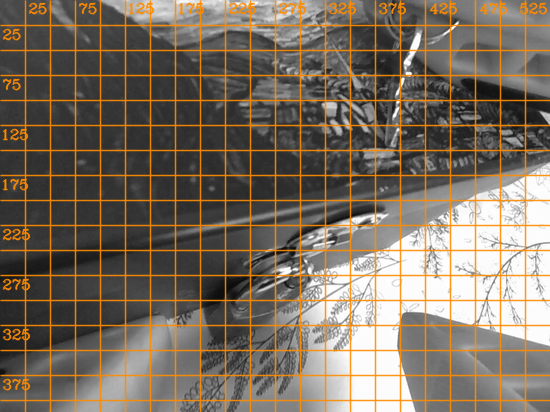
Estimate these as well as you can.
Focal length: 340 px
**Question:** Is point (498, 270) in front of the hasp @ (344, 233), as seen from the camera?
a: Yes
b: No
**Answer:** b

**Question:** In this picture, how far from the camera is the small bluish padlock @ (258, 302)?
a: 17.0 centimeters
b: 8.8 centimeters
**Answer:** b

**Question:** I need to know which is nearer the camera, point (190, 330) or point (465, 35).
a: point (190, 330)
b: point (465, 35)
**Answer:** b

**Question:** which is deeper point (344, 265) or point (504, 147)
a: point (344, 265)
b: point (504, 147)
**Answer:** a

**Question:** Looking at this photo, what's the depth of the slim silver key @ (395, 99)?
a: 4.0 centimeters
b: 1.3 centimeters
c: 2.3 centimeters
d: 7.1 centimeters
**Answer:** d

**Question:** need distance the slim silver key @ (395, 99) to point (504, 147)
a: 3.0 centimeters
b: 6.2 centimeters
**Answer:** a

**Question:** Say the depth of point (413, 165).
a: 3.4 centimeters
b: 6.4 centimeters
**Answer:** b

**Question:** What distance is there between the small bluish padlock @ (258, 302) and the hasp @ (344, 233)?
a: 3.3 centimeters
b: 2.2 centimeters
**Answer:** a

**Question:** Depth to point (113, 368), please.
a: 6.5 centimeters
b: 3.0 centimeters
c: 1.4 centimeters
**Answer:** a

